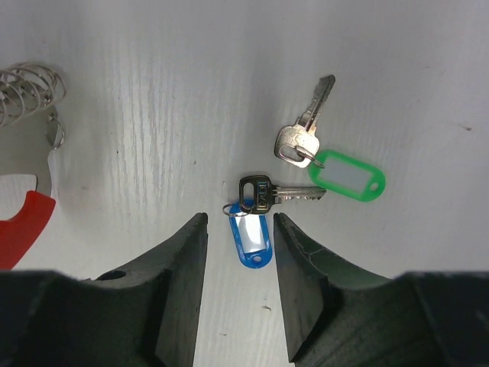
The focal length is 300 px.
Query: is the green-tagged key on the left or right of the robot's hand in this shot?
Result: Right.
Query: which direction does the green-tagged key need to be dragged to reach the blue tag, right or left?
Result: Left.
